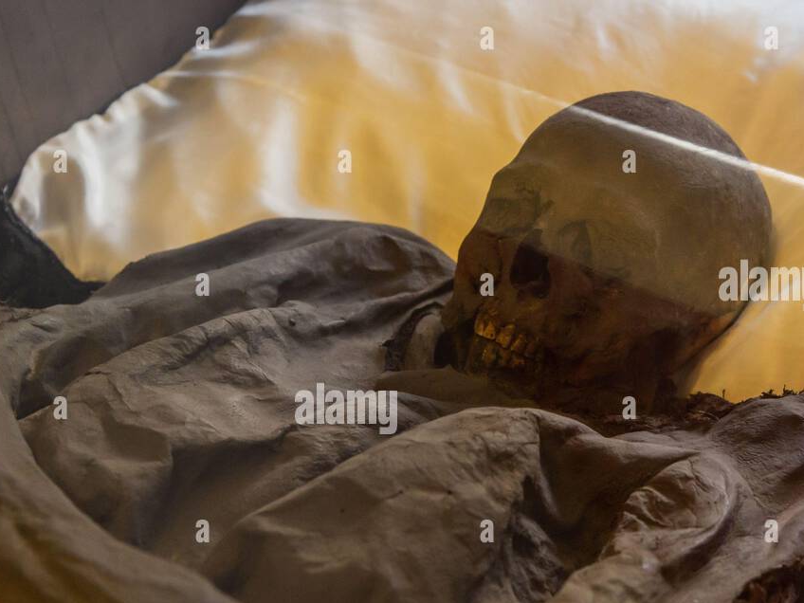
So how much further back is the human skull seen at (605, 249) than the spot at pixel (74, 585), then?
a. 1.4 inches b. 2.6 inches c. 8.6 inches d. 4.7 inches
c.
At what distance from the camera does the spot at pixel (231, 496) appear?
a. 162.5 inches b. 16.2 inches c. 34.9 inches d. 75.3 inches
c.
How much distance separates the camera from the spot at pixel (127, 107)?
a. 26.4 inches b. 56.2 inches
b.
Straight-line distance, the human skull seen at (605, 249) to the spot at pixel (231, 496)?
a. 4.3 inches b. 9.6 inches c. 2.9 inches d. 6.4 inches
b.
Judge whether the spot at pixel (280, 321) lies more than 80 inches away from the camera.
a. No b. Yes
a.
